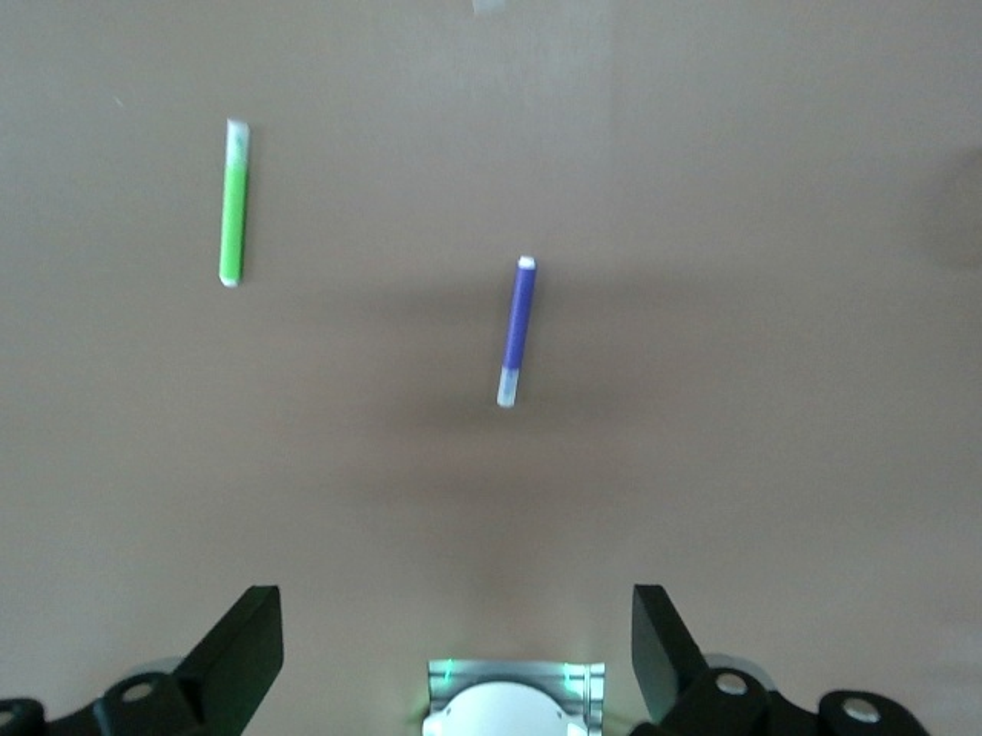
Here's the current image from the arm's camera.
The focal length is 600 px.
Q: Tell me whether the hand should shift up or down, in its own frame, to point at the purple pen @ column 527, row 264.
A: It's up.
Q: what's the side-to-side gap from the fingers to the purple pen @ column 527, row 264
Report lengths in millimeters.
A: Approximately 35 mm right.
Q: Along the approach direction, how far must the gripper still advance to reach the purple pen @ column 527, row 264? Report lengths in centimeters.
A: Something like 32.3 cm.
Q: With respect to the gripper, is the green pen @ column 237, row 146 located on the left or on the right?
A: left
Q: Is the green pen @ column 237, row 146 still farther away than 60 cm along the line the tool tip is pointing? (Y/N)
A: N
